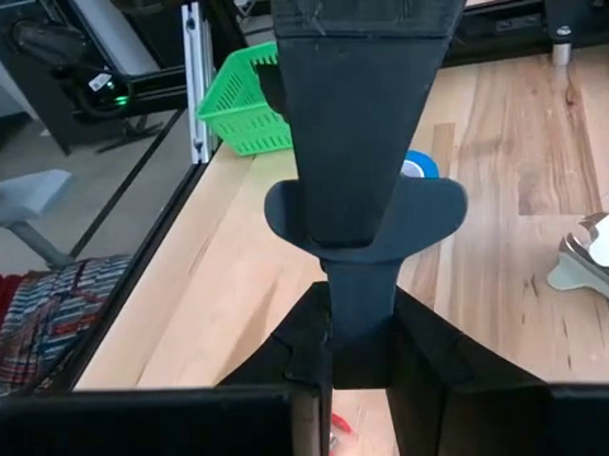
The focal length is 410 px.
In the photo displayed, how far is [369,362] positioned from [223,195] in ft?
0.97

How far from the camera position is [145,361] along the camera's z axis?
277 millimetres

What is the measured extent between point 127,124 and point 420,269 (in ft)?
9.12

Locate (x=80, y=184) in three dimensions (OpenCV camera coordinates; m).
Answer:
(-1.239, -0.242, 2.327)

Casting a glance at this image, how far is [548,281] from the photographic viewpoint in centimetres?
21.1

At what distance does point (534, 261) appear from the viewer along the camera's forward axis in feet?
0.73

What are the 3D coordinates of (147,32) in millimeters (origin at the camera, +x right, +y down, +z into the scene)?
(-883, -1107, 2356)

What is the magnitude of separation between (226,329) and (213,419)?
0.24 m

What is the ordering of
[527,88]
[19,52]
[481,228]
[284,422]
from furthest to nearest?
[19,52] → [527,88] → [481,228] → [284,422]

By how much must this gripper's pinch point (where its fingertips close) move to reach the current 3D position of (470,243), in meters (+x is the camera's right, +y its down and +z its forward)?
(0.085, -0.009, 0.137)

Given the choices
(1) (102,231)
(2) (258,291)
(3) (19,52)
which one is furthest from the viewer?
(1) (102,231)

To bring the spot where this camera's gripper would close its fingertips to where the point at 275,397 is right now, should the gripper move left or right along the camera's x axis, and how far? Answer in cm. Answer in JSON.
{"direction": "left", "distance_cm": 1.8}

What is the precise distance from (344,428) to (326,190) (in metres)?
0.17

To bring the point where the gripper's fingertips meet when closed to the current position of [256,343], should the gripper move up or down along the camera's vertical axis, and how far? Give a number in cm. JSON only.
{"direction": "down", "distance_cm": 5.2}

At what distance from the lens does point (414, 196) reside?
79 mm

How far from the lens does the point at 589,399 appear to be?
35 mm

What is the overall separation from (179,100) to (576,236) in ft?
1.50

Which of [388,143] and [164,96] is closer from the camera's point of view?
[388,143]

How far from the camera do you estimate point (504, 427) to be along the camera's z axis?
0.04 m

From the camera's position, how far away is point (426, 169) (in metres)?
0.26

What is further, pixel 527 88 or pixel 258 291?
pixel 527 88

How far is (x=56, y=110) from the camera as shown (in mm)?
2464

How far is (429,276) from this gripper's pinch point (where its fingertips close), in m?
0.14

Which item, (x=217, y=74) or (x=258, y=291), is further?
(x=217, y=74)

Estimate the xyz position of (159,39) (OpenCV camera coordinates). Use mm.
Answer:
(-825, -1072, 2372)

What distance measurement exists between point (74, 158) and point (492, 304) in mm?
2875

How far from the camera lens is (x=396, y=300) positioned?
0.299 feet
